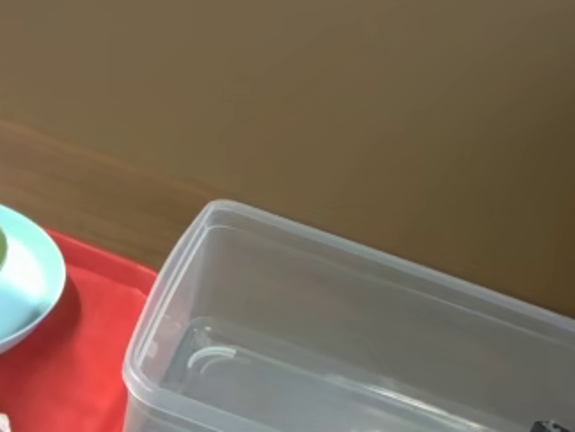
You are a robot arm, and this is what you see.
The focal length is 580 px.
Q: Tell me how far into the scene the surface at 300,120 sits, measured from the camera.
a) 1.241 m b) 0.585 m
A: b)
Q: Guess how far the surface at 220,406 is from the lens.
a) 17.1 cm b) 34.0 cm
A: b)
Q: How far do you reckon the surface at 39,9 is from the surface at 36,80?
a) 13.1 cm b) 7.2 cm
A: b)
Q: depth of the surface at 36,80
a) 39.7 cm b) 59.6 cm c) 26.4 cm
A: b)
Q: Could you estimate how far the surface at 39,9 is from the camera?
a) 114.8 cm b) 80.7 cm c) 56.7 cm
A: c)
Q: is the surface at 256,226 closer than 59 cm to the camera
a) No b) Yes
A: b)
